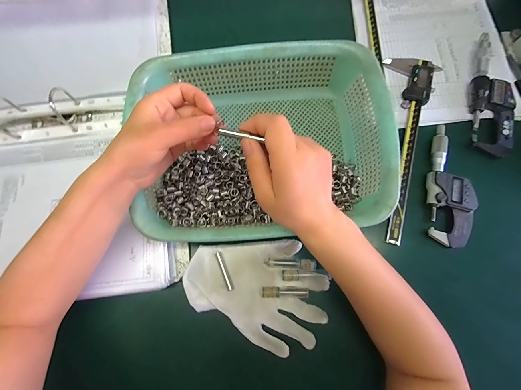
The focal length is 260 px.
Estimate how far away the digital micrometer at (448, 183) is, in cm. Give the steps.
Endpoints: (444, 125), (449, 248)
Actual size ≈ 16.4 cm
Apparent size = √((449 - 444)² + (248 - 125)²) = 123 px
Distance from the camera = focal length · actual size / apparent size = 260 · 16.4 / 123 = 34.7 cm
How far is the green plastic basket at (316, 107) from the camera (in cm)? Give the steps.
Endpoints: (123, 120), (395, 120)
Actual size ≈ 34.3 cm
Apparent size = 395 - 123 = 272 px
Distance from the camera = focal length · actual size / apparent size = 260 · 34.3 / 272 = 32.8 cm
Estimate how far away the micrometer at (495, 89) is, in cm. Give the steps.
Endpoints: (488, 34), (484, 152)
Actual size ≈ 17.0 cm
Apparent size = √((488 - 484)² + (152 - 34)²) = 118 px
Distance from the camera = focal length · actual size / apparent size = 260 · 17.0 / 118 = 37.5 cm
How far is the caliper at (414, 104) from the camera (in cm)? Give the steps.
Endpoints: (394, 58), (398, 246)
Actual size ≈ 26.3 cm
Apparent size = √((398 - 394)² + (246 - 58)²) = 188 px
Distance from the camera = focal length · actual size / apparent size = 260 · 26.3 / 188 = 36.4 cm
